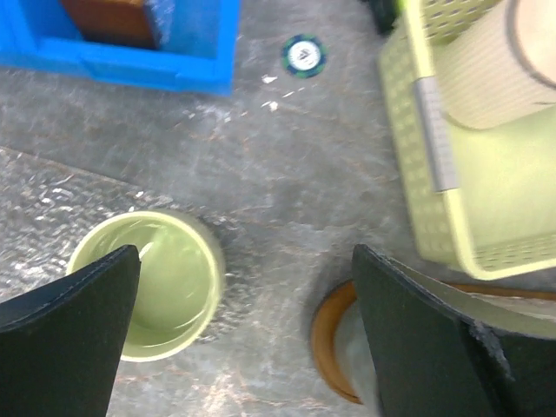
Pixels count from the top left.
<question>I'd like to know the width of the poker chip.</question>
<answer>roughly 3.9 centimeters</answer>
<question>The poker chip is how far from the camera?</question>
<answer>roughly 33.6 centimeters</answer>
